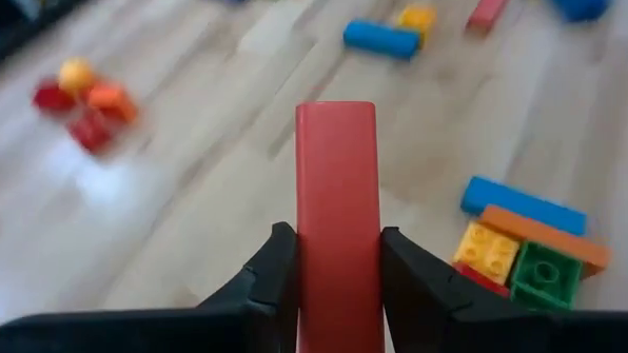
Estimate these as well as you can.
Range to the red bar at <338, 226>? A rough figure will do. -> Somewhere near 10 cm.
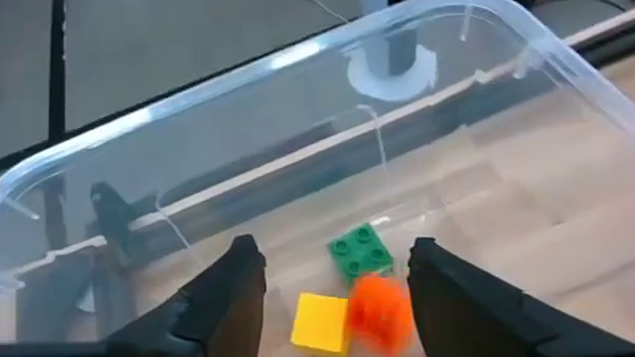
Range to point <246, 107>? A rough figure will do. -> Somewhere near 20 cm.
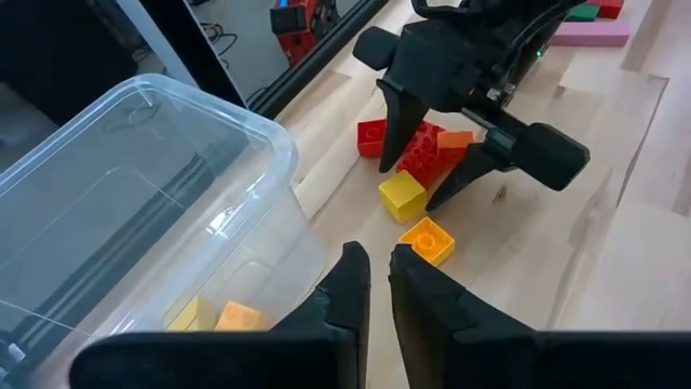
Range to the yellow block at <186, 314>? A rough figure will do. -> Somewhere near 16 cm.
